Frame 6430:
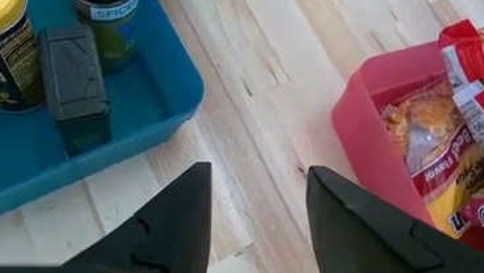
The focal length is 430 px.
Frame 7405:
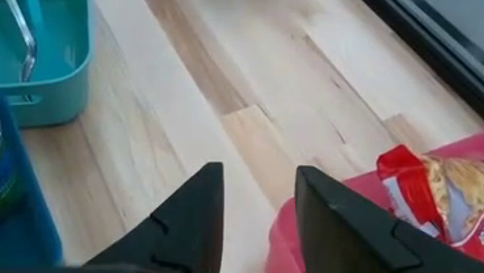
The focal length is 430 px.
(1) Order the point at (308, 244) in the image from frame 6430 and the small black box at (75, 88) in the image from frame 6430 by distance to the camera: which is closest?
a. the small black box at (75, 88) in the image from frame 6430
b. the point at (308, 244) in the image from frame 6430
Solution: a
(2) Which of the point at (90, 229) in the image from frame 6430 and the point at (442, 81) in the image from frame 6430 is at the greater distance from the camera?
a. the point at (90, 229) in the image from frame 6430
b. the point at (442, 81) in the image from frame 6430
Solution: b
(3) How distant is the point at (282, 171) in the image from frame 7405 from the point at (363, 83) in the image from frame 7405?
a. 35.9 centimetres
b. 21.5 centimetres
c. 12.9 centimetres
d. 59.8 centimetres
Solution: c
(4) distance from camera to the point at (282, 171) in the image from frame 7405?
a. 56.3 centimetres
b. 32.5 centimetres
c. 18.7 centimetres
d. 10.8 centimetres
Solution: b
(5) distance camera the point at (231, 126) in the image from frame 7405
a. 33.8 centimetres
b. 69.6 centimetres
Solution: a
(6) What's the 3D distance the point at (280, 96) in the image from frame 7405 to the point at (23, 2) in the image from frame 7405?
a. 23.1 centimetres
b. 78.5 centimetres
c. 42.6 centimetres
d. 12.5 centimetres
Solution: a
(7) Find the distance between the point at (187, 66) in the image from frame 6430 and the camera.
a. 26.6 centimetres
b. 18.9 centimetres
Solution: a
